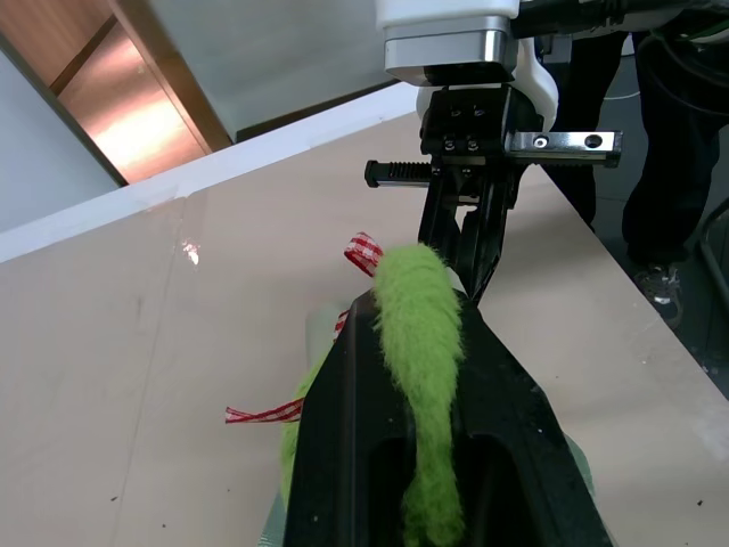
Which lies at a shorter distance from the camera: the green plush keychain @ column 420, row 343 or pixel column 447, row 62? Looks like the green plush keychain @ column 420, row 343.
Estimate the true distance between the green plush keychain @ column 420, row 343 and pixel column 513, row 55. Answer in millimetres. It's about 134 millimetres.
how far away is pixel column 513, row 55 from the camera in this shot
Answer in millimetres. About 157 millimetres.
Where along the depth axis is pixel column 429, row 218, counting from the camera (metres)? I'd say 0.188 metres.
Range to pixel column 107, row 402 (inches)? That's 14.6 inches.
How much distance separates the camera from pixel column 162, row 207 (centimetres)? Close to 57.0 centimetres.
